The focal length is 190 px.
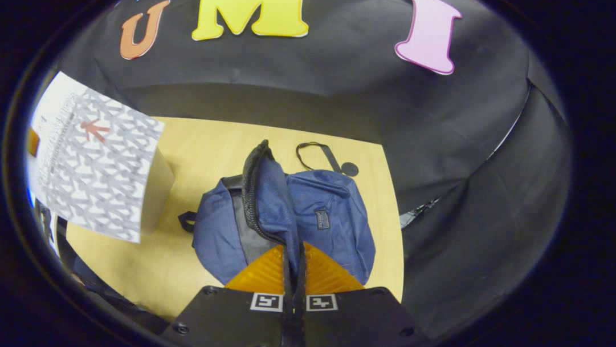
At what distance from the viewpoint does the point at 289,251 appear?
121 millimetres

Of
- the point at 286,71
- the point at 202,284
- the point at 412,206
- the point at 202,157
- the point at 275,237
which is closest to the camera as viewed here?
the point at 275,237

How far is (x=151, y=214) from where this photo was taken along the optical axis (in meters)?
0.321

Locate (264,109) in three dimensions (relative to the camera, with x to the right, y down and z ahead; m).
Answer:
(-0.140, -0.242, 0.576)

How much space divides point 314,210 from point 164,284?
16.59 inches

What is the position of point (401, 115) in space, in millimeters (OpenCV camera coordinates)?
(290, -205, 504)

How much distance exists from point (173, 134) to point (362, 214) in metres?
0.718

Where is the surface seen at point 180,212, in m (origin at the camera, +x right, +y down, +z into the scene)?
(-0.320, 0.110, 0.386)

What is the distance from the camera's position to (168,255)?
1.000 feet

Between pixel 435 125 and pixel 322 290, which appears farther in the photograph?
pixel 435 125

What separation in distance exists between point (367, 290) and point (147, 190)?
18.06 inches

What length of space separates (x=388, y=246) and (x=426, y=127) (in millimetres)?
433

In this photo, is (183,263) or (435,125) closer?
(183,263)

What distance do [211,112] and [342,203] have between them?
0.588 meters

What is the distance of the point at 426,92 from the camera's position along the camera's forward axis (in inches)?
16.09

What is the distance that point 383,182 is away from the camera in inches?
22.40

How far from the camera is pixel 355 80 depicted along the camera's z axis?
1.427 feet

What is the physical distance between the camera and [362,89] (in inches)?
17.99

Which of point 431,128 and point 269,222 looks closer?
point 269,222

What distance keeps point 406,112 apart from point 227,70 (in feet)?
1.818

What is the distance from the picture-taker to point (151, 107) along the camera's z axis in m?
0.573

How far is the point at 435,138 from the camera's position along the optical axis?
0.534 metres

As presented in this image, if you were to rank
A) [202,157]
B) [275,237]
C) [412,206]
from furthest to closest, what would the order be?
[412,206] > [202,157] > [275,237]
